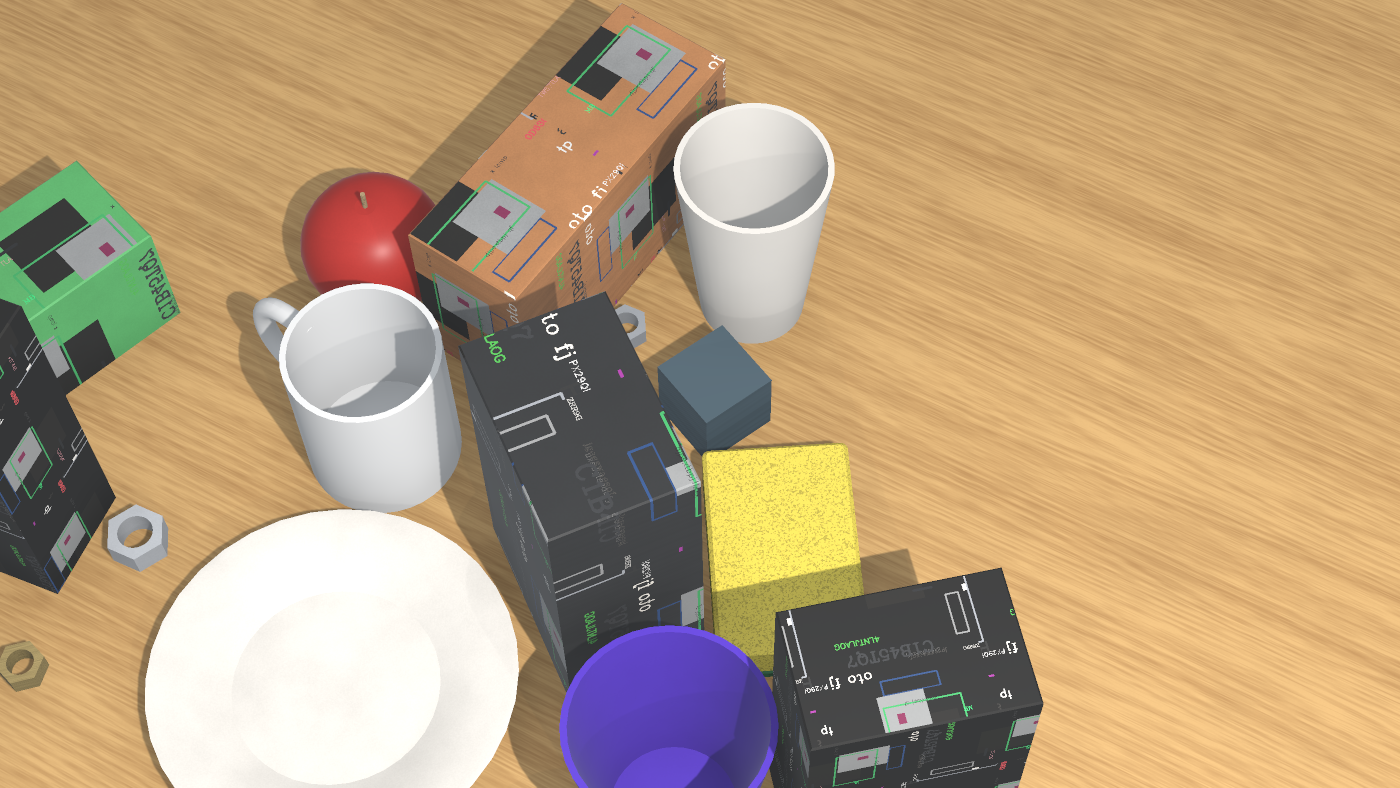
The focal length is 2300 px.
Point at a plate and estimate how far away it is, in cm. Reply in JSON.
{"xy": [333, 661], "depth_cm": 107.1}
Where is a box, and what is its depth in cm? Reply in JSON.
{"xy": [570, 184], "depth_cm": 109.1}
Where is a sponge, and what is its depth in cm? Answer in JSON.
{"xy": [777, 538], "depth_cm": 107.3}
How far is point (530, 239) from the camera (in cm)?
107.6
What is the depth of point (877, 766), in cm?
90.1
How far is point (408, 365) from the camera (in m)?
1.130
